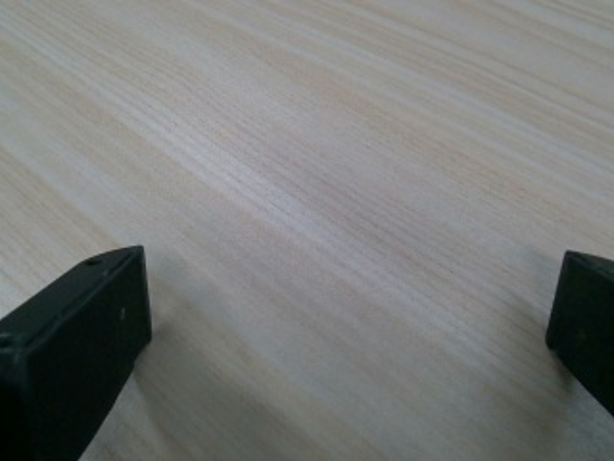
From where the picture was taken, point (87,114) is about 12.7 cm away.
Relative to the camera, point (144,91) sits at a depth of 13.1 cm.
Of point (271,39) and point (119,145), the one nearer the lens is point (119,145).
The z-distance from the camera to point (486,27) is 14.6 cm.
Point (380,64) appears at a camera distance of 13.7 cm.
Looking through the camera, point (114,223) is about 10.9 cm away.
